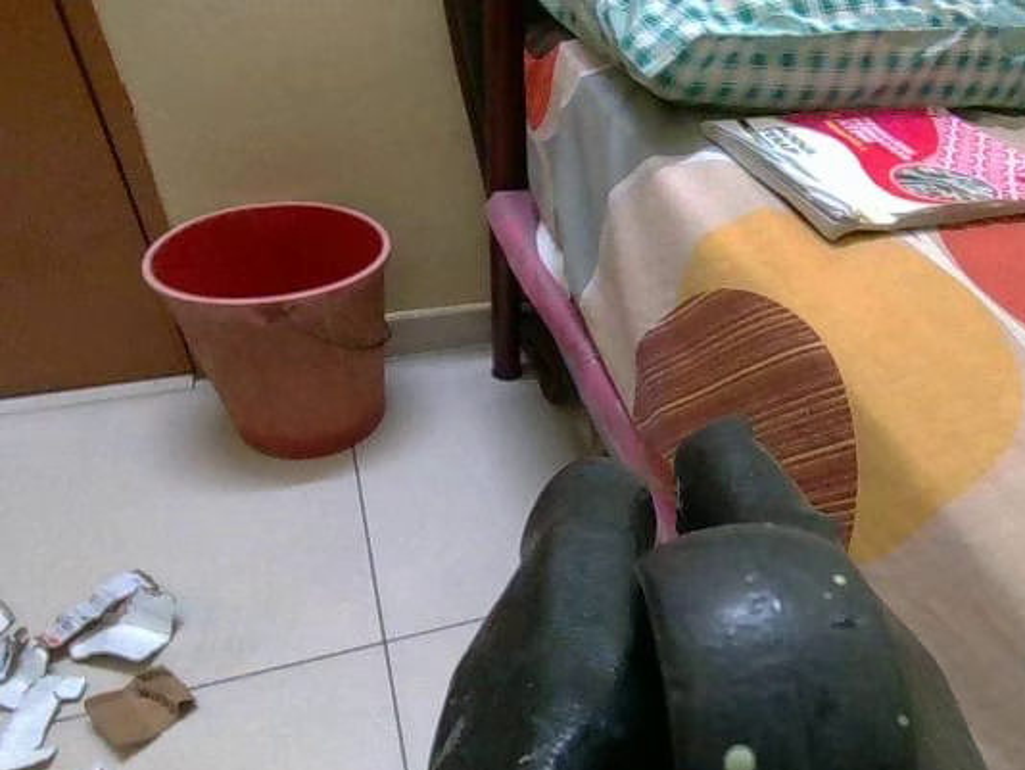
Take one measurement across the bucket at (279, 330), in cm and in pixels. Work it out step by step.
Real span ≈ 25.9 cm
Endpoints: (183, 330), (388, 330)
Span in pixels = 388 - 183 = 205 px
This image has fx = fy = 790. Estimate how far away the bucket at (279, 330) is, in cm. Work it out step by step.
Distance = focal length · real span / span in pixels = 790 · 25.9 / 205 = 99.8 cm
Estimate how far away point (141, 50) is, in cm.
94.5
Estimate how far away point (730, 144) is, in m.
0.649
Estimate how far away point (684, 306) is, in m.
0.606
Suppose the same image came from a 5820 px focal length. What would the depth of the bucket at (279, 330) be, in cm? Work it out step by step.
Distance = focal length · real span / span in pixels = 5820 · 25.9 / 205 = 735.3 cm
